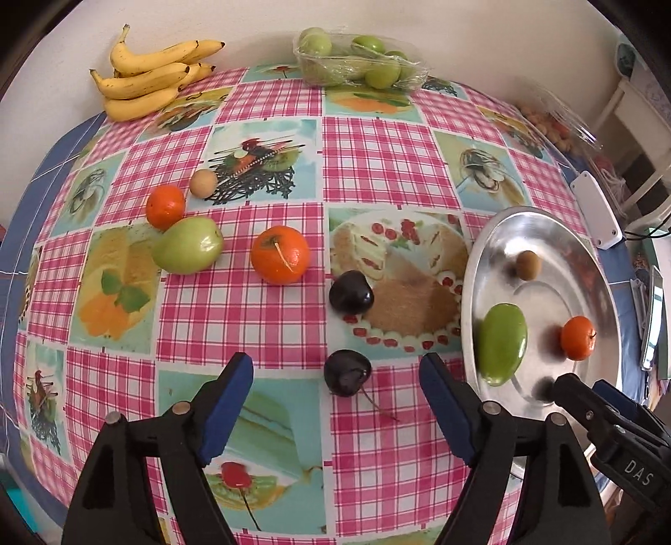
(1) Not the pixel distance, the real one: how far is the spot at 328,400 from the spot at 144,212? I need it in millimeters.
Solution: Around 227 mm, point to point.
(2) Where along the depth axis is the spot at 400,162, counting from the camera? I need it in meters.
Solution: Depth: 0.220 m.
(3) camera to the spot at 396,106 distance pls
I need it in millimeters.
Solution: 254 mm.
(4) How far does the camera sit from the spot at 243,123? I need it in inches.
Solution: Around 9.0 in.
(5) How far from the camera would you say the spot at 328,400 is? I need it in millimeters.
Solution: 149 mm.
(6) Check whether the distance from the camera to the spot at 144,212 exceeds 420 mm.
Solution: no
